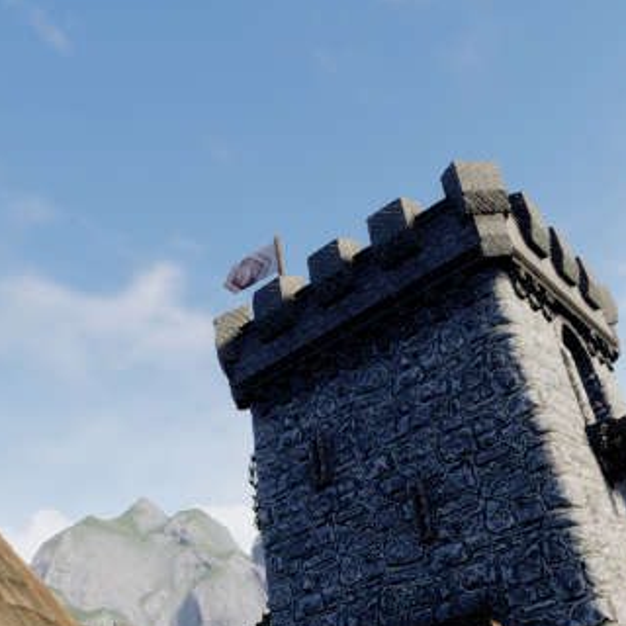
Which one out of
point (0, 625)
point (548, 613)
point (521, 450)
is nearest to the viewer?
point (0, 625)

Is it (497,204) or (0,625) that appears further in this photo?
(497,204)

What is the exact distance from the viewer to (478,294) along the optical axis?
16782 mm

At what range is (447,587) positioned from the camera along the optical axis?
1459 centimetres

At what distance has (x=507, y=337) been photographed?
51.5 feet

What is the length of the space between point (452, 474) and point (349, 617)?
474 cm

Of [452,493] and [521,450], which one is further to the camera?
[452,493]

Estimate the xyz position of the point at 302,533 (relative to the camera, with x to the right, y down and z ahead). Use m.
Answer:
(-0.17, 6.47, 18.37)

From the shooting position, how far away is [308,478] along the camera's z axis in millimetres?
18906

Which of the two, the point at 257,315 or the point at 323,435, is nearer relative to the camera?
the point at 323,435

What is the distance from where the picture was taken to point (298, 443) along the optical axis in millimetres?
19673

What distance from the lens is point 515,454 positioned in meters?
14.5

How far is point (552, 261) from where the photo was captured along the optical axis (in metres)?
20.3

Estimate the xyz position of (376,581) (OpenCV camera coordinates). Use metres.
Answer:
(1.75, 7.08, 16.05)

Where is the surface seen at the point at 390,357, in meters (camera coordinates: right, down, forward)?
(2.39, 1.34, 18.23)

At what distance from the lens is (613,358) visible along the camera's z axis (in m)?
23.1

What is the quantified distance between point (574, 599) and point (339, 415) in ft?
28.0

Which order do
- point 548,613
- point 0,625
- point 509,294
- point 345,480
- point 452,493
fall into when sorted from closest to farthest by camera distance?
point 0,625, point 548,613, point 452,493, point 509,294, point 345,480

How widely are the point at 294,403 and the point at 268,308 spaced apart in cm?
327

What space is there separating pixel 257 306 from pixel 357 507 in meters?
7.72

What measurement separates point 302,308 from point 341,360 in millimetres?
2413

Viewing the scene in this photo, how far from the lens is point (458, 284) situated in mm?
16959

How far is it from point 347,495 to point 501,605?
18.0ft
